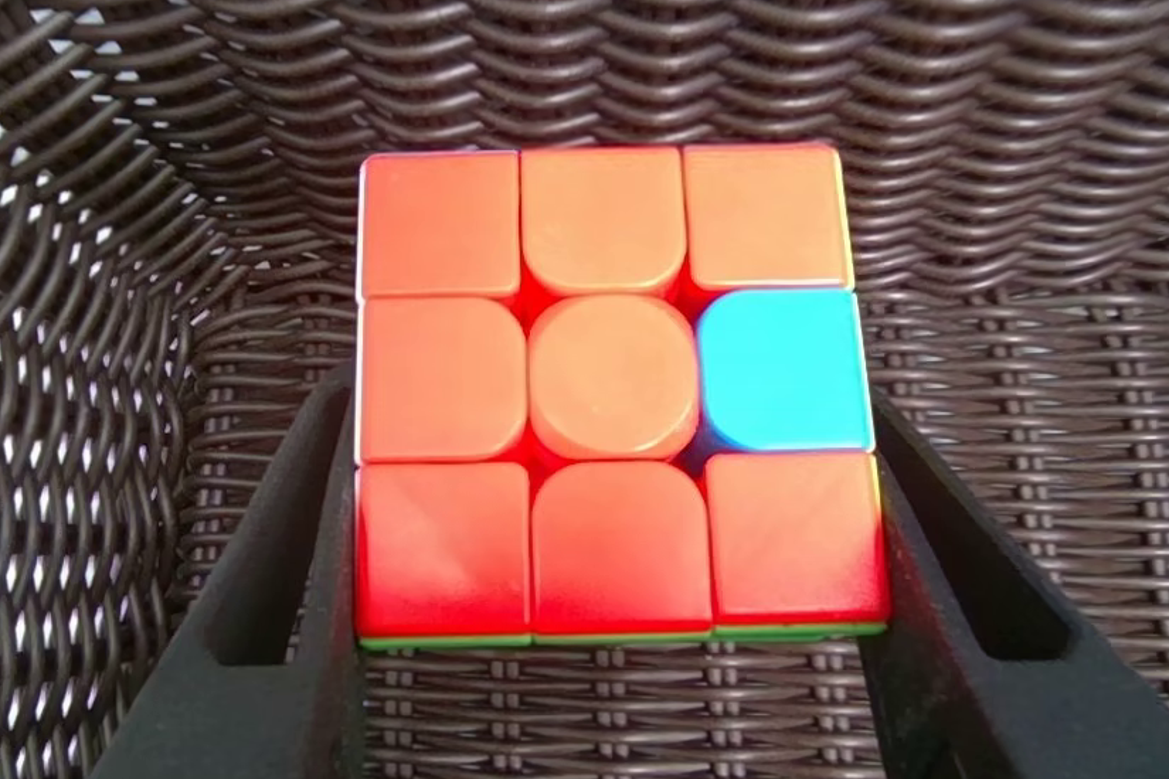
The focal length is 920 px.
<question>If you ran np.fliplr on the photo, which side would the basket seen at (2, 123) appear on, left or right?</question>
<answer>right</answer>
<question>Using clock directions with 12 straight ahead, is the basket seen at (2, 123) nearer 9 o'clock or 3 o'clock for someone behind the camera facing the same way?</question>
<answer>9 o'clock</answer>
